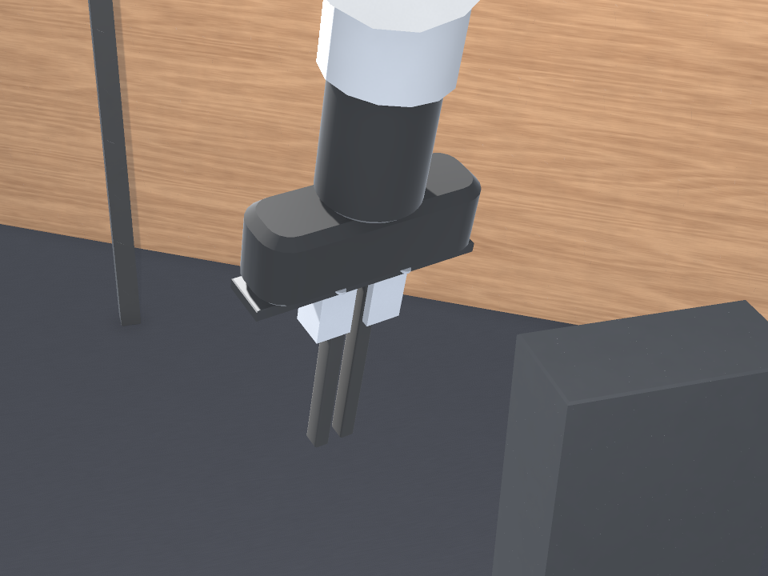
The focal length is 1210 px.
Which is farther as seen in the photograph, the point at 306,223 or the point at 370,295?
the point at 370,295

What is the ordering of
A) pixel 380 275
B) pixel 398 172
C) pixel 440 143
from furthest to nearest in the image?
pixel 440 143 > pixel 380 275 > pixel 398 172

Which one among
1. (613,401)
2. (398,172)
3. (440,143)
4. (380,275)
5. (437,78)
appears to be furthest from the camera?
(440,143)

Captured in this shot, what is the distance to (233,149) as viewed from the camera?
10.421 ft

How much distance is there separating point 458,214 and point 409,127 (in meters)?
0.071

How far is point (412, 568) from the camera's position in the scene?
237.7cm

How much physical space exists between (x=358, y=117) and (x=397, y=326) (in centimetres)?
265.9

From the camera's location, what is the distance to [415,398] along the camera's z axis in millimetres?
2854

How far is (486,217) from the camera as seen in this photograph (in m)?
3.067

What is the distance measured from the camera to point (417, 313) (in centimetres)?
317.6

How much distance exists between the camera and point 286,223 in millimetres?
492

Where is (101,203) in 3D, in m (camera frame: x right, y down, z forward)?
(-0.790, -0.236, 3.384)

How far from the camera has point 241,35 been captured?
9.863ft

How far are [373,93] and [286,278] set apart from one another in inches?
3.52

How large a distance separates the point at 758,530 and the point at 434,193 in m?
1.752

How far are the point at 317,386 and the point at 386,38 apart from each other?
208 millimetres

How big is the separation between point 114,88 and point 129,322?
24.89 inches

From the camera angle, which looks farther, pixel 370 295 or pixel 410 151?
pixel 370 295

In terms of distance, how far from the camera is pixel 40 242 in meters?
3.439

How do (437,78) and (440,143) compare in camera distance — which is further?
(440,143)

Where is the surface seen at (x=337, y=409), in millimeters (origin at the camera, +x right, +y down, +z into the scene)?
(-24, 61, 610)

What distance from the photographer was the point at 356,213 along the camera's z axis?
49.3 centimetres

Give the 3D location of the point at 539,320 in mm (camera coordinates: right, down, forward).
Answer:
(406, 85, 3164)
